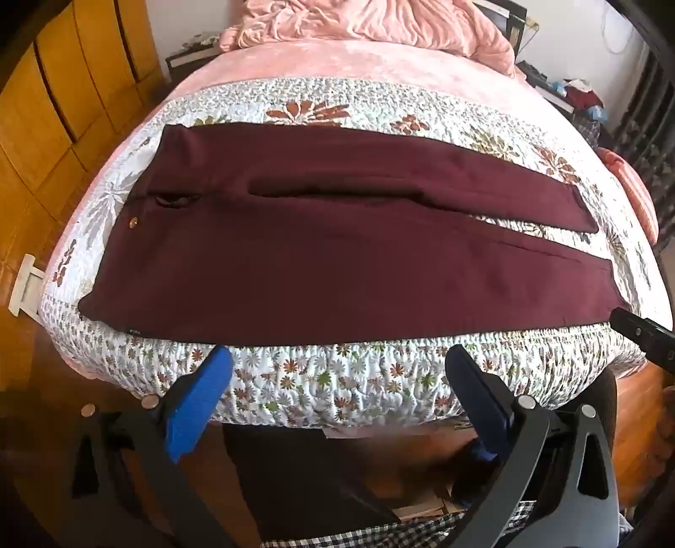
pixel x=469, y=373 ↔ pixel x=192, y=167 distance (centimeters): 41.3
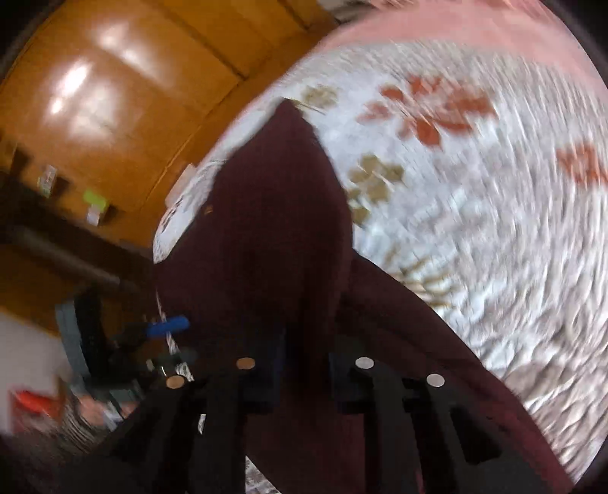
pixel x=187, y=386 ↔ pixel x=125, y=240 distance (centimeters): 182.6
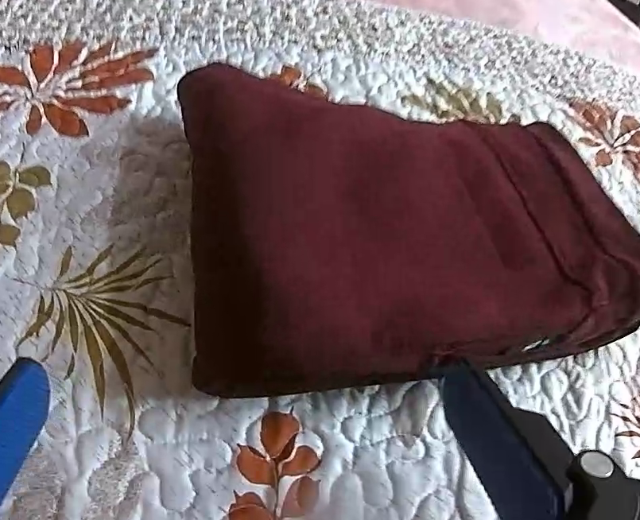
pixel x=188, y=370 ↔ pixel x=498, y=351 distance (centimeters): 15.7
